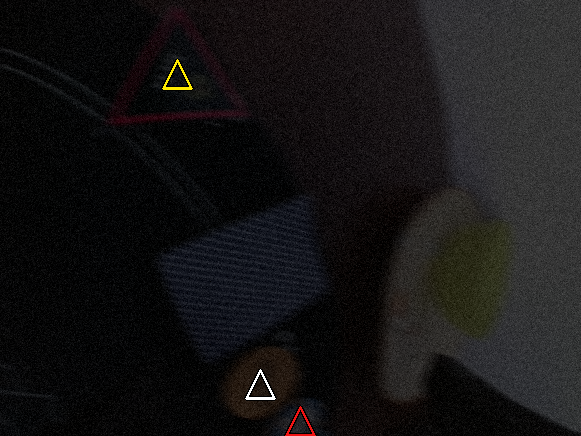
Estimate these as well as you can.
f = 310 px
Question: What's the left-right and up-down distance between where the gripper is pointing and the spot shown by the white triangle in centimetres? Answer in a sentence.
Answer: For the TCP to aim directly at the spot shown by the white triangle, the required in-plane correction is 2 cm left and 6 cm down.

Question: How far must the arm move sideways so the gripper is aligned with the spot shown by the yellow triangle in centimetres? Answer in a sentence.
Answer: The horizontal offset in the image from the tool tip to the spot shown by the yellow triangle is 5 cm left.

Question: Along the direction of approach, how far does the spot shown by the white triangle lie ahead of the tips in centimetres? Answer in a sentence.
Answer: In the gripper's forward direction, the gap from the tips to the spot shown by the white triangle measures 4 cm.

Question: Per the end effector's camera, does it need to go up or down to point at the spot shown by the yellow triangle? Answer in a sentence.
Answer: In the wrist camera frame, the gripper points at the spot shown by the yellow triangle by going up.

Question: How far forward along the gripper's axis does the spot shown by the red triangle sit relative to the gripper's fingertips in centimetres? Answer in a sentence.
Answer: The spot shown by the red triangle lies ahead of the gripper tips, along the gripper axis, by 4 cm.

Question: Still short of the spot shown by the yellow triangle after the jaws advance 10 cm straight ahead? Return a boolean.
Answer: False

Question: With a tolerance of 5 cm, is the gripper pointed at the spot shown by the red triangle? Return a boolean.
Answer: False

